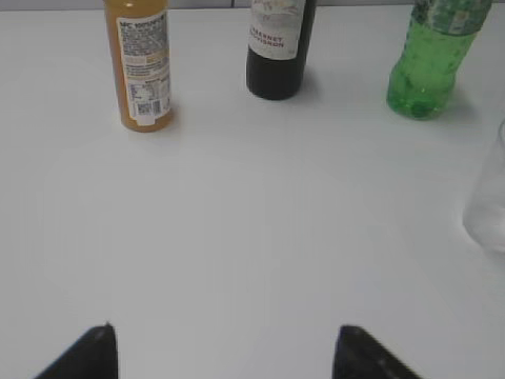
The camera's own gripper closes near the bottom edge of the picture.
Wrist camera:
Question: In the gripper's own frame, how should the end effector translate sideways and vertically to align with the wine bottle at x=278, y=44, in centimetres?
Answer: right by 5.5; up by 6.3

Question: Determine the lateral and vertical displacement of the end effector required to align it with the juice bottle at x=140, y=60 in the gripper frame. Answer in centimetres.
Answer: left by 6.8; up by 5.1

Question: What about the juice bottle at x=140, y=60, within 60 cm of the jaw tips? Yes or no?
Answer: yes

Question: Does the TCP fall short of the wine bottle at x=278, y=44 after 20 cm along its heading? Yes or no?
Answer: yes

